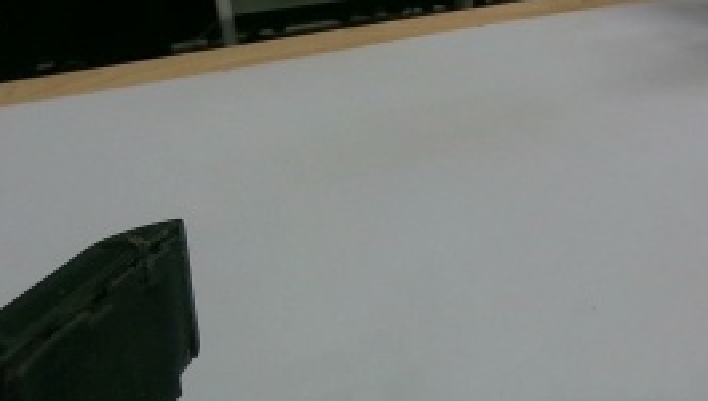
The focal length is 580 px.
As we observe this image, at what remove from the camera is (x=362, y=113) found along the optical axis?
344mm

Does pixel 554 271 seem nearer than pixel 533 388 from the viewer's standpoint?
No

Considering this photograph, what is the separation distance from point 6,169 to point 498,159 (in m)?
0.246

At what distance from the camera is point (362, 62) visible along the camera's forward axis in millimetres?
404

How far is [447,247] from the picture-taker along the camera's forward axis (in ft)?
0.786

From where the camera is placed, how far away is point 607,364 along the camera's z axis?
184 mm

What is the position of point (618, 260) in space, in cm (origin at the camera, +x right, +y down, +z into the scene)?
(10.9, 2.5, 22.6)

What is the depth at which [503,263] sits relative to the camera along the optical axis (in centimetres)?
22.9

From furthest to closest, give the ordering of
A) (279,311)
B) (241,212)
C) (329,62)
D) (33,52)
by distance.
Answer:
(33,52) > (329,62) > (241,212) > (279,311)

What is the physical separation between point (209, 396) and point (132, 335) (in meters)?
0.121

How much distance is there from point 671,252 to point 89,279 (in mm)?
225

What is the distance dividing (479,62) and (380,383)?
0.893ft

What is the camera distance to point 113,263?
0.078m

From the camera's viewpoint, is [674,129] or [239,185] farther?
[674,129]

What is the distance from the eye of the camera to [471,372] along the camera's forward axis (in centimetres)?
18.7

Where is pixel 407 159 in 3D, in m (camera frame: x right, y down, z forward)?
(0.028, -0.021, 0.298)

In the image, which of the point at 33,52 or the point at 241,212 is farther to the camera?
the point at 33,52

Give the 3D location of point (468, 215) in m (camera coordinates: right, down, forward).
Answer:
(0.052, 0.007, 0.257)

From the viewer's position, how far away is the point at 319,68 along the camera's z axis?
1.317 feet

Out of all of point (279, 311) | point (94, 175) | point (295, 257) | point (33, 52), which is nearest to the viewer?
point (279, 311)

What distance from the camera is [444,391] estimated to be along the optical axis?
181 mm

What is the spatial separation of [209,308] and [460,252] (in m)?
0.100

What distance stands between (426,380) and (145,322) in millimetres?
126
